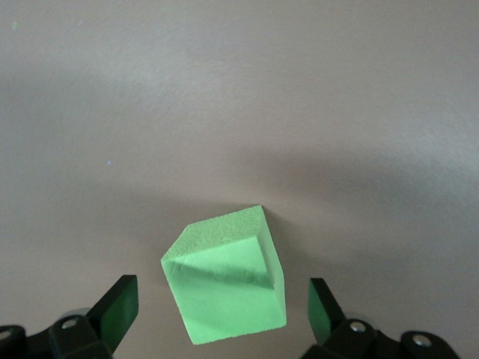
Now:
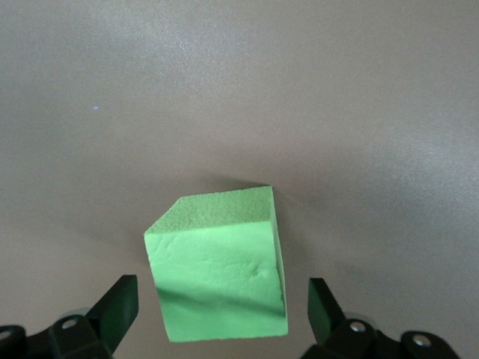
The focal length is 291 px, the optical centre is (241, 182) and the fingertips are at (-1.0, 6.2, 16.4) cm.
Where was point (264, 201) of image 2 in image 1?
[253, 220]
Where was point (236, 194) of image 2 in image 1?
[231, 216]
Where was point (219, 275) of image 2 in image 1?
[223, 285]
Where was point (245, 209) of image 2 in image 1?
[238, 229]
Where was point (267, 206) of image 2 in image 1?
[255, 224]
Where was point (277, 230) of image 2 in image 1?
[271, 241]
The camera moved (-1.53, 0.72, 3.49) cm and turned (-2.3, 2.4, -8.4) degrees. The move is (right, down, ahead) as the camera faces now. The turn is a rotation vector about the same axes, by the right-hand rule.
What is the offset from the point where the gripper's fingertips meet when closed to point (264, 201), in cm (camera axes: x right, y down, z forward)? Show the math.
Match in image 1: (253, 220)
Lens distortion: small
Corrected for the turn = (253, 220) rotated by (2.3, -2.4, 8.4) degrees = (236, 209)
Parallax in x = 236 - 264 = -28 px
Pixels from centre = 236 - 241 = -5 px
Depth = (focal length * move right - pixels from centre * move ahead) / parallax = (291 * (-1.53) - (-5) * 3.49) / (-28) = (-445.23 - (-17.45)) / (-28) = -427.78 / (-28) = 15.3 cm
Right of the camera = (x - centre x) * depth / focal length = (264 - 241) * 15.3 / 291 = 1.2 cm
Down from the camera = (y - centre y) * depth / focal length = (201 - 182) * 15.3 / 291 = 1.0 cm
Offset = (right, down, depth) - fingertips = (1.2, 1.0, 15.3) - (-1.0, 6.2, 16.4) = (2.2, -5.2, -1.1) cm
If I closed now, would that point be between the fingertips? no
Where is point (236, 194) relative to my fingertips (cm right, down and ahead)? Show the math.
Match in image 1: (231, 216)
Lens distortion: small
Corrected for the turn = (231, 216) rotated by (2.3, -2.4, 8.4) degrees = (215, 202)
Parallax in x = 215 - 236 = -21 px
Pixels from centre = 215 - 241 = -26 px
Depth = (focal length * move right - pixels from centre * move ahead) / parallax = (291 * (-1.53) - (-26) * 3.49) / (-21) = (-445.23 - (-90.74)) / (-21) = -354.49 / (-21) = 16.9 cm
Right of the camera = (x - centre x) * depth / focal length = (236 - 241) * 16.9 / 291 = -0.3 cm
Down from the camera = (y - centre y) * depth / focal length = (194 - 182) * 16.9 / 291 = 0.7 cm
Offset = (right, down, depth) - fingertips = (-0.3, 0.7, 16.9) - (-1.0, 6.2, 16.4) = (0.7, -5.5, 0.5) cm
If I closed now, would that point be between the fingertips? no
